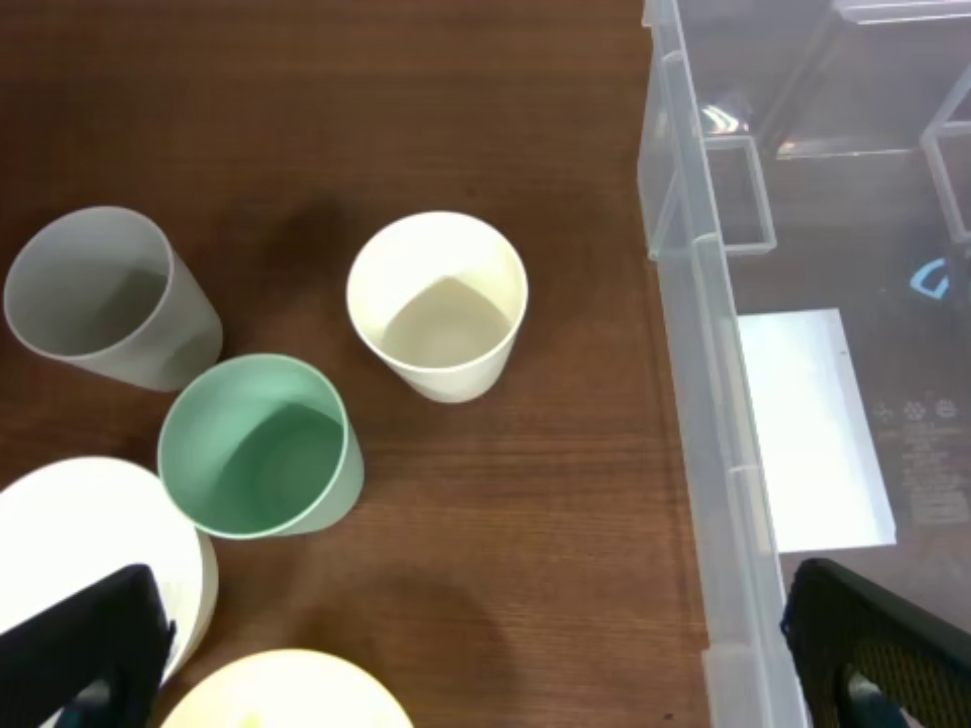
Operator: Suppose I mirror this picture across its vertical axis. Would the green cup located at x=259, y=447 then appear on the right or left?
Robot: right
Operator: If the camera rolled a full turn around its lens axis, which side of the image would the container located at x=883, y=148 be on, right or left?
Robot: right
Operator: If the photo were rotated a quarter turn counterclockwise, would the white bowl located at x=83, y=522 end up nearer the bottom or top?
Robot: bottom
